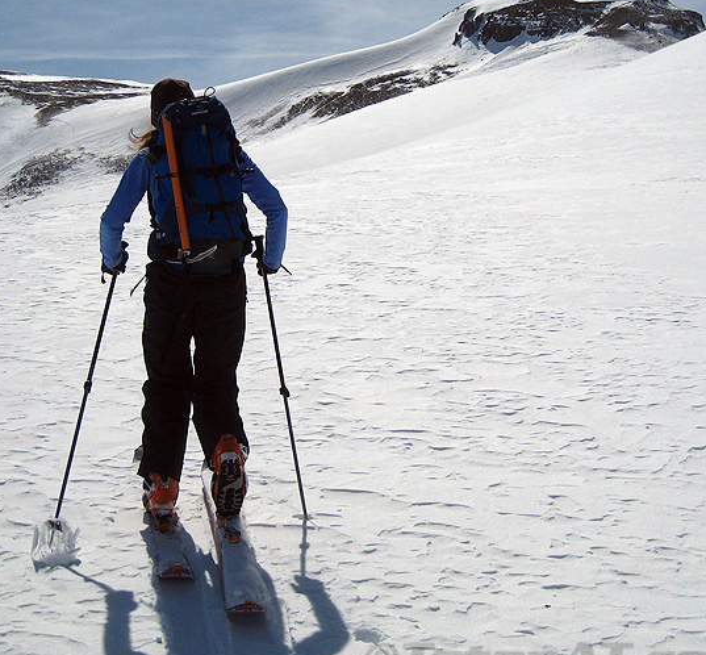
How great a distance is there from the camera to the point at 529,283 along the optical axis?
7628 millimetres

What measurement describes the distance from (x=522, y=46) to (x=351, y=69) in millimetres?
19509

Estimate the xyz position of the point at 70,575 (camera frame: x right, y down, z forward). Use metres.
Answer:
(-1.25, 1.10, 2.93)

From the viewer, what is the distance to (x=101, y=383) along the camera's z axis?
513 cm

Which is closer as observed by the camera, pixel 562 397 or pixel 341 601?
pixel 341 601

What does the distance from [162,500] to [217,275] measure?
1125mm

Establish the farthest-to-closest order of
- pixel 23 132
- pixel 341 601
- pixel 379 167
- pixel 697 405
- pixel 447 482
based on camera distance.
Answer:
pixel 23 132 > pixel 379 167 > pixel 697 405 > pixel 447 482 > pixel 341 601

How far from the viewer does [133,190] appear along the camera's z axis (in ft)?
9.73

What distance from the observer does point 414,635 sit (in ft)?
8.51

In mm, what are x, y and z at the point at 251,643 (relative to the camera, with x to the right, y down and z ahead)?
(-395, 1234, 2568)

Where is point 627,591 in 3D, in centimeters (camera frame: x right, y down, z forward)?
(119, 114, 280)

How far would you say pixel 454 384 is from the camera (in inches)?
200

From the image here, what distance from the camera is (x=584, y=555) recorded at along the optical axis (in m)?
3.04

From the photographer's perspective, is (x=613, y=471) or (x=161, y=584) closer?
(x=161, y=584)

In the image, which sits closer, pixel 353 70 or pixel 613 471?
pixel 613 471

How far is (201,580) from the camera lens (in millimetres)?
2939

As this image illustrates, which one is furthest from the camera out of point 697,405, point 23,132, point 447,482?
point 23,132

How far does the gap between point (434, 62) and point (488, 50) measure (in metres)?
6.04

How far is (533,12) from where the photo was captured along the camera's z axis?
2890 inches

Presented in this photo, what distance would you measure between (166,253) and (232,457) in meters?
0.98

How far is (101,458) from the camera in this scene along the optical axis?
13.1 ft

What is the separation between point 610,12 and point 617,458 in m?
78.3

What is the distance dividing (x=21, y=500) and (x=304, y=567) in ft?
5.29
